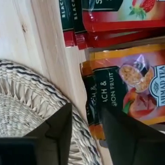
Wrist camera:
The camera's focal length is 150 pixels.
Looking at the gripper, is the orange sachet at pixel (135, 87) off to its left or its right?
Right
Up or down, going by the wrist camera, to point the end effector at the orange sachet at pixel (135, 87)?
Up
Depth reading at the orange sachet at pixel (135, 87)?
10.8 cm
